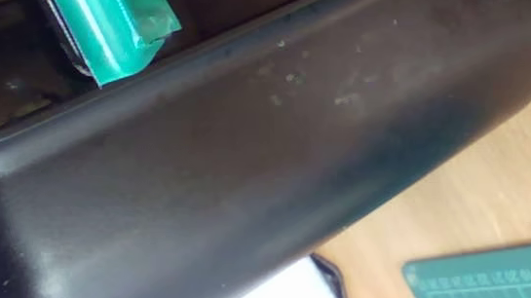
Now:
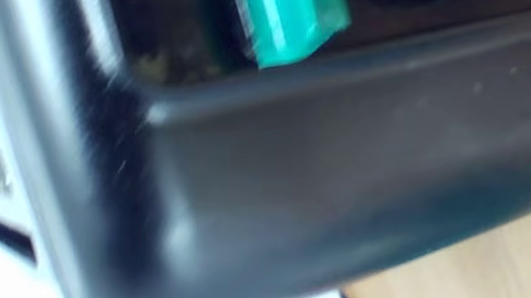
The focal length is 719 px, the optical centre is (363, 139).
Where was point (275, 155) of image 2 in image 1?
[147, 171]
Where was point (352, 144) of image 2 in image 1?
[232, 139]
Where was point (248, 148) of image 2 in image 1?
[114, 171]
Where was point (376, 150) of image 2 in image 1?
[261, 139]
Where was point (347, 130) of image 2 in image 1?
[224, 126]
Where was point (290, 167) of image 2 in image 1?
[167, 179]
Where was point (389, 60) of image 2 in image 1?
[255, 42]
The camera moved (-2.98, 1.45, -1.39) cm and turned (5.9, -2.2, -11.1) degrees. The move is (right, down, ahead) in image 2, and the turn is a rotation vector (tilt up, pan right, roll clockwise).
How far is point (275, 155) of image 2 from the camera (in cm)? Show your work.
Match in image 1: (147, 171)
Lens distortion: small
With the camera's turn undone = (147, 171) rotated by (-5.9, 2.2, 11.1) degrees = (166, 205)
Disparity in x = 166 − 275 = -109 px
Pixels from centre = 166 − 363 = -197 px
Depth = (focal length × move right − pixels from centre × move ahead) ÷ disparity = (719 × (-2.98) − (-197) × (-1.39)) ÷ (-109) = (-2142.62 − 273.83) ÷ (-109) = -2416.45 ÷ (-109) = 22.2 cm
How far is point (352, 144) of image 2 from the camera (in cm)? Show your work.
Match in image 1: (232, 139)
Lens distortion: small
With the camera's turn undone = (232, 139) rotated by (-5.9, 2.2, 11.1) degrees = (255, 190)
Disparity in x = 255 − 352 = -97 px
Pixels from centre = 255 − 363 = -108 px
Depth = (focal length × move right − pixels from centre × move ahead) ÷ disparity = (719 × (-2.98) − (-108) × (-1.39)) ÷ (-97) = (-2142.62 − 150.12) ÷ (-97) = -2292.74 ÷ (-97) = 23.6 cm
